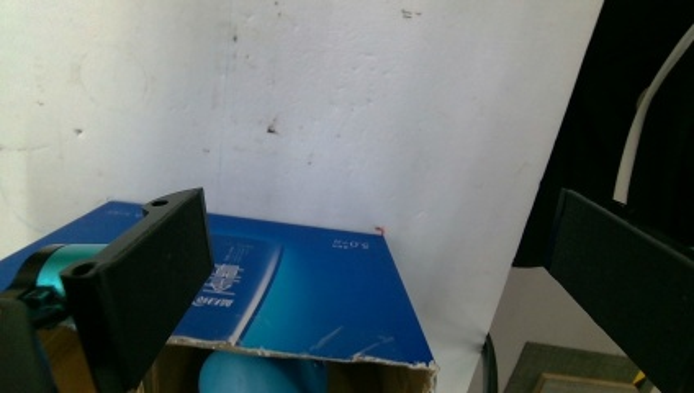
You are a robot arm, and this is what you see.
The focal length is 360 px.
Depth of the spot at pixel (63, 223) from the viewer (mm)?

305 millimetres from the camera.

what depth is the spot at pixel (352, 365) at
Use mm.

It's about 297 millimetres away.

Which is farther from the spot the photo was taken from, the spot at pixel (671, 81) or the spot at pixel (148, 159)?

The spot at pixel (671, 81).

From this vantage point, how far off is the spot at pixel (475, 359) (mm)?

Estimated at 396 millimetres.

